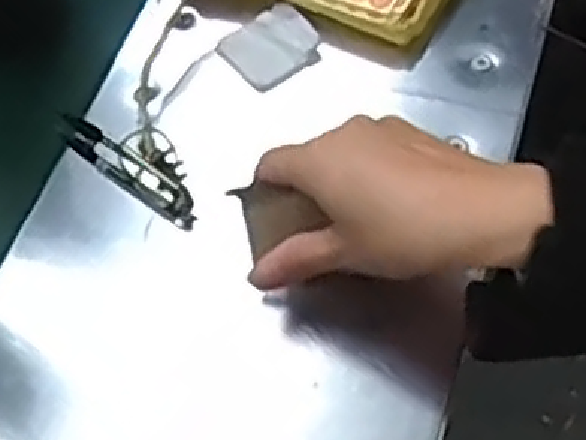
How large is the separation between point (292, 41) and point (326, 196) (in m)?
0.17

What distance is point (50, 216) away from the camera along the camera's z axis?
835 mm

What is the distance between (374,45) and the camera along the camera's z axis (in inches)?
23.32

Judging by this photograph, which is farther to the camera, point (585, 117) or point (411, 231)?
point (585, 117)

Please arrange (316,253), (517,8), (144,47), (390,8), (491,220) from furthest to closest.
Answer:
(517,8) > (144,47) > (390,8) > (316,253) > (491,220)

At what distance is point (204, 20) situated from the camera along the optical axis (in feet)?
2.06

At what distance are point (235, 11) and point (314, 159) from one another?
0.21 meters

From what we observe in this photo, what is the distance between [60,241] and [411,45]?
38.7 cm

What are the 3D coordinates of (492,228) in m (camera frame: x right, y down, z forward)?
(0.079, 0.003, 0.397)

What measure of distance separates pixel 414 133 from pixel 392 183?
2.8cm

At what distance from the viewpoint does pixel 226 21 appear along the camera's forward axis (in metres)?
0.62

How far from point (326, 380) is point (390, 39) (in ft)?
0.70

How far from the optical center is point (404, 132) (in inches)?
17.23

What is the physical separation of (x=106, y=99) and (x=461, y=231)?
310 millimetres

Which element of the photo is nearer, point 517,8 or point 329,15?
point 329,15

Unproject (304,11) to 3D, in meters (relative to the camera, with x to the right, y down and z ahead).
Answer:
(0.007, -0.124, 0.600)

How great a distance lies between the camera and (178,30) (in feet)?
2.08

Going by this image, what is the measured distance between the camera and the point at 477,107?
0.56m

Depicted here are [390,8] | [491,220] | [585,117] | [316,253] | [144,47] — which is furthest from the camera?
[585,117]

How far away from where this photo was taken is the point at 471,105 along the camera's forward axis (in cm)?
56.1

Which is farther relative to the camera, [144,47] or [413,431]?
[144,47]

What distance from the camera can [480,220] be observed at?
39.9cm

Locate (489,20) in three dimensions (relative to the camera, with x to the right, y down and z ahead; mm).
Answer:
(208, -211, 1067)
